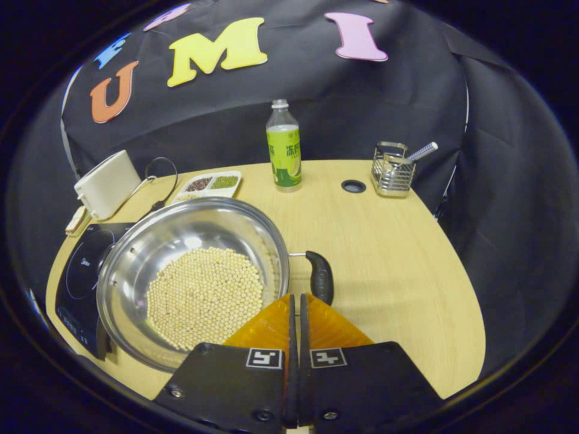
**Estimate how far from the lens the green bottle seen at (284, 147) is. Roughly is fine.**
34 cm

**If you measured from the camera, would point (437, 113) or the steel pot seen at (196, 277) be closer?**
the steel pot seen at (196, 277)

**For the log: distance between the steel pot seen at (196, 277) and the green bottle seen at (284, 147)? Roughly is fine.**
29 cm

